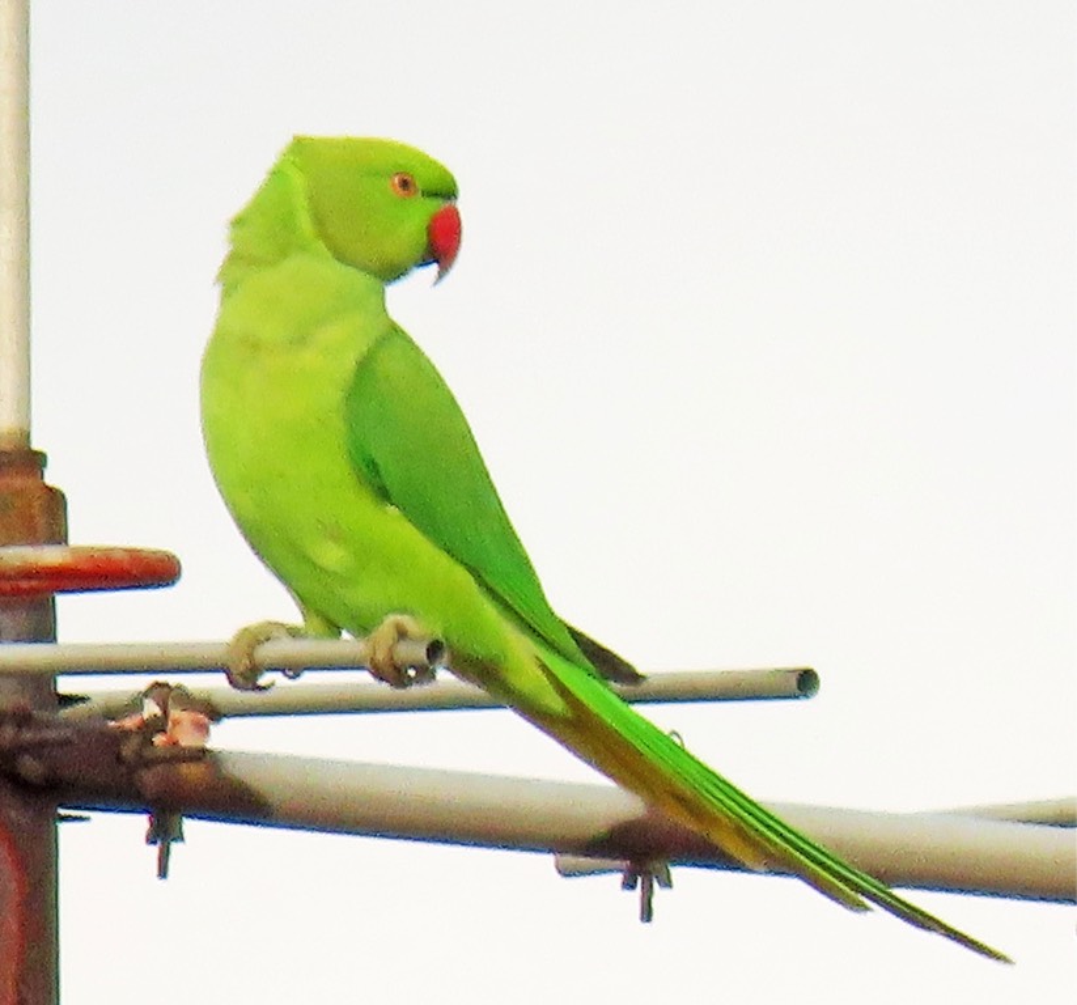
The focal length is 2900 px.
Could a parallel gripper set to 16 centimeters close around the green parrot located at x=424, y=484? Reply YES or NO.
YES

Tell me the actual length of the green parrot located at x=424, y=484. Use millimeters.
360

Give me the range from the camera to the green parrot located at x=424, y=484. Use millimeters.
1018

